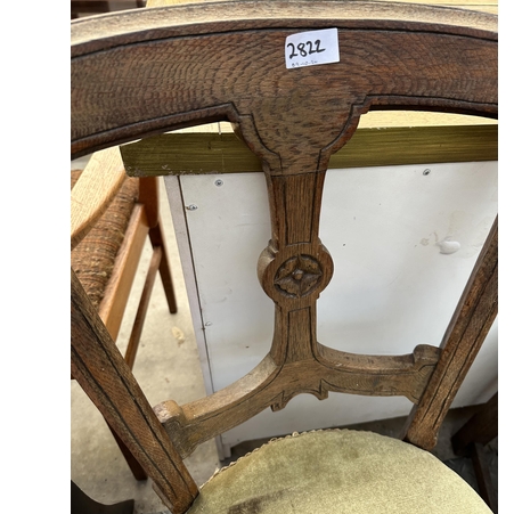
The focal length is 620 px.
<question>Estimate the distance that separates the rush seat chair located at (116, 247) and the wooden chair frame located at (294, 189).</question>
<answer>From the rush seat chair located at (116, 247) to the wooden chair frame located at (294, 189) it is 63.1cm.</answer>
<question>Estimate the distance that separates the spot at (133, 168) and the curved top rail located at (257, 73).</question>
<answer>From the spot at (133, 168) to the curved top rail located at (257, 73) it is 23.1cm.</answer>
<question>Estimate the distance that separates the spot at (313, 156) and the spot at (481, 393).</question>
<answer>From the spot at (313, 156) to the spot at (481, 393) it is 94.3cm.</answer>
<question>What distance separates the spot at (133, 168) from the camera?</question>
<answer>The depth of the spot at (133, 168) is 73.7cm.</answer>
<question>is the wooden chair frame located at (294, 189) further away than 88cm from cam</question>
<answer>no</answer>
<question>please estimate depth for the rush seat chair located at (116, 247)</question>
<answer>The distance from the camera to the rush seat chair located at (116, 247) is 118.9cm.</answer>
